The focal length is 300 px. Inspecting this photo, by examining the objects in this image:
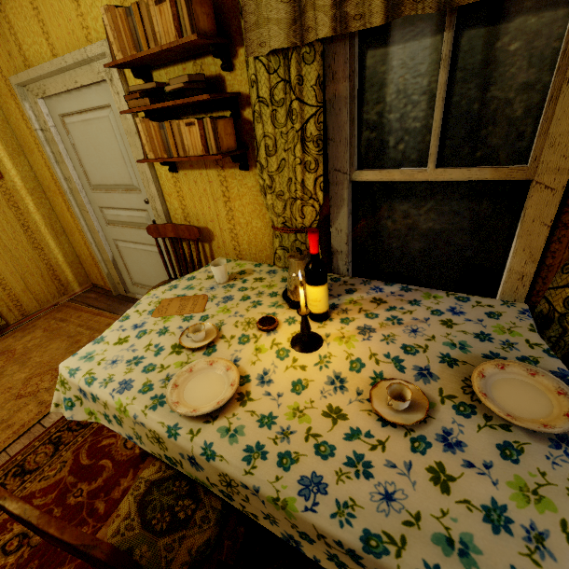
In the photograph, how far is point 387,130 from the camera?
157cm

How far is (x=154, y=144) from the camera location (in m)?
2.00

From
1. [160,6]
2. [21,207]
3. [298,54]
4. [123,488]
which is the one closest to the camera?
[298,54]

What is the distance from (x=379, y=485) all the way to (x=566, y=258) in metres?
1.39

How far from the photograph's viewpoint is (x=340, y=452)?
94 cm

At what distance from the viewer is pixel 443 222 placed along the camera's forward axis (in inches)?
65.4

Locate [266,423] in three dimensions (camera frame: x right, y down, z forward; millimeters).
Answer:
(-65, 498, 1056)

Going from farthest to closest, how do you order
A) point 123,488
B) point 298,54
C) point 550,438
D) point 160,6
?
point 123,488, point 160,6, point 298,54, point 550,438

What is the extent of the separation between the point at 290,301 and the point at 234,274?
1.83ft

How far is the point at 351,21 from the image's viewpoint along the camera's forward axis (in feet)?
3.96

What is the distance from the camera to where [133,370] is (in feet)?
4.48

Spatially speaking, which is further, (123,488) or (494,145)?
(123,488)

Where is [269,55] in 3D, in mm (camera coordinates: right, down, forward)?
(-75, -1107, 1458)

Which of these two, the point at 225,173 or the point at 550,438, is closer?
the point at 550,438

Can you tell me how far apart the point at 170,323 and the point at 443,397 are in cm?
136

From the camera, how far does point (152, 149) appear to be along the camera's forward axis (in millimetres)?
2029

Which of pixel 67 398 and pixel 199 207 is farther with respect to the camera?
pixel 199 207

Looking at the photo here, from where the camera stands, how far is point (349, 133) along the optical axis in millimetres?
1633

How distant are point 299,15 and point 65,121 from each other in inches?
103

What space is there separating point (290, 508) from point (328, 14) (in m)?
1.78

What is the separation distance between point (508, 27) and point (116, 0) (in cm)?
219

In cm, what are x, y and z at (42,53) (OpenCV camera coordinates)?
(-196, -187, 241)

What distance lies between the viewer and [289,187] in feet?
5.82
